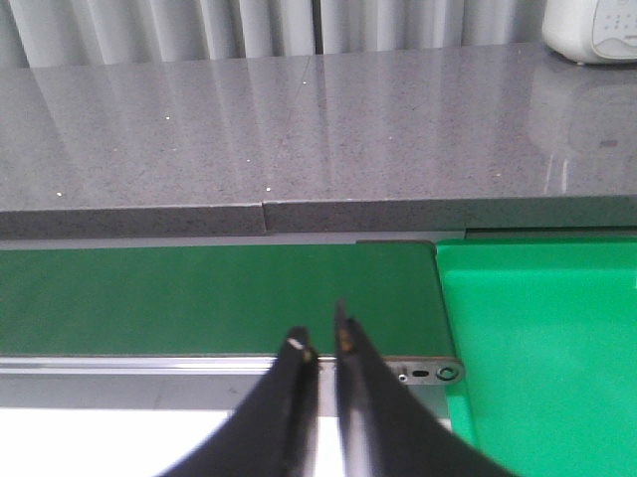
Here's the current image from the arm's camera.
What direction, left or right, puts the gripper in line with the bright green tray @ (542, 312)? Right
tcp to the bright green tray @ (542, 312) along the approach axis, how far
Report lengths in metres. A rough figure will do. 0.34 metres
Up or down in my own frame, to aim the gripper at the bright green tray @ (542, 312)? Down
